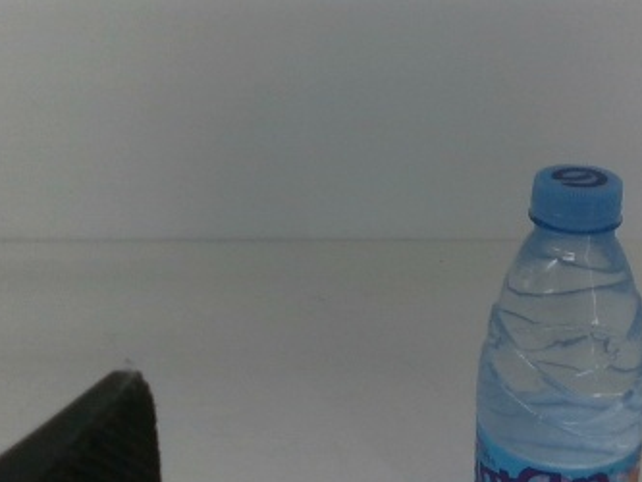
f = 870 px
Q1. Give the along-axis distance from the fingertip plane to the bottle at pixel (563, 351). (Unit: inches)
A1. 6.7

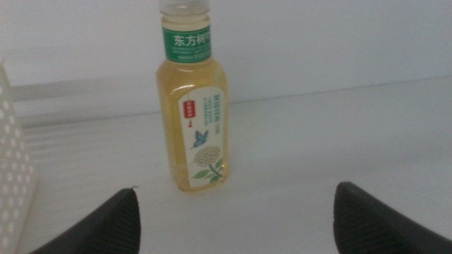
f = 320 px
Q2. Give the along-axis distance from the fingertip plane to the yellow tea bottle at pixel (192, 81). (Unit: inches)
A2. 6.7

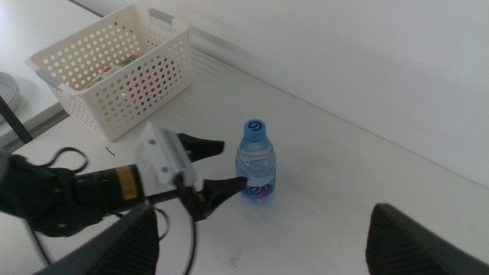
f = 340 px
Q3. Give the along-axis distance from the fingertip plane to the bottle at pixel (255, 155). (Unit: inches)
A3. 14.3

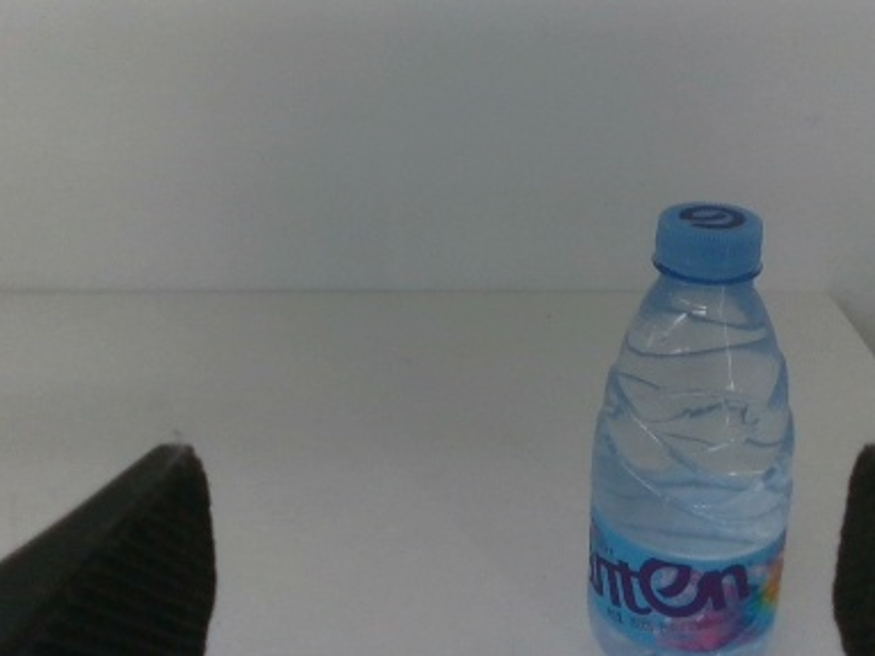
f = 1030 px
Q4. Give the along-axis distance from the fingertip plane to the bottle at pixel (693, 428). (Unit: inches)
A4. 6.7

